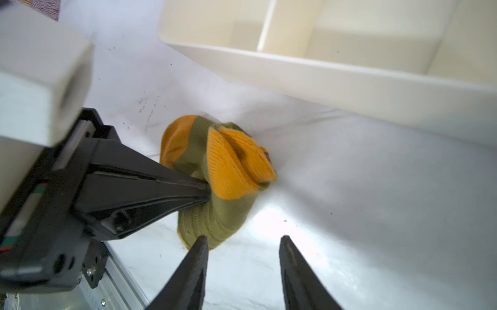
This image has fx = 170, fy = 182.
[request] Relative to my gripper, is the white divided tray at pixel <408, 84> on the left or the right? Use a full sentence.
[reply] The white divided tray at pixel <408, 84> is positioned to the gripper's right.
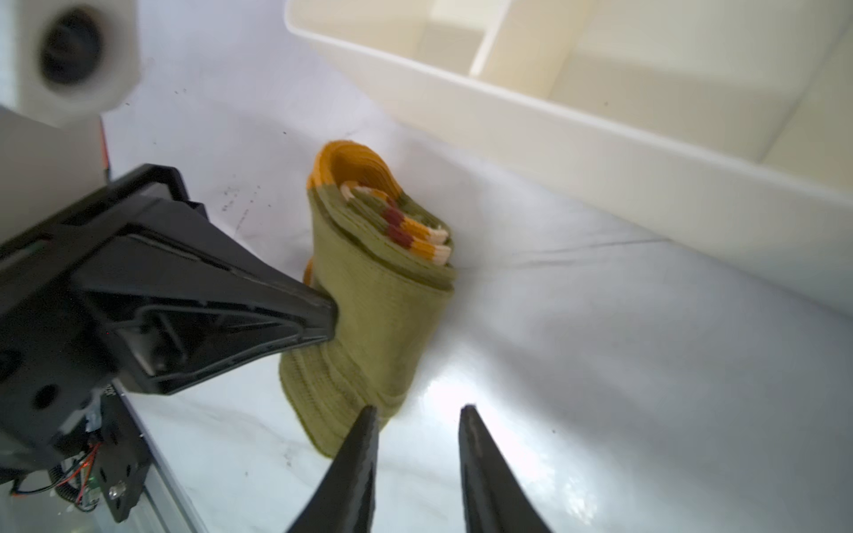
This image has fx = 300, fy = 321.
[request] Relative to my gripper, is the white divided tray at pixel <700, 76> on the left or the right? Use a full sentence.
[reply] The white divided tray at pixel <700, 76> is positioned to the gripper's right.
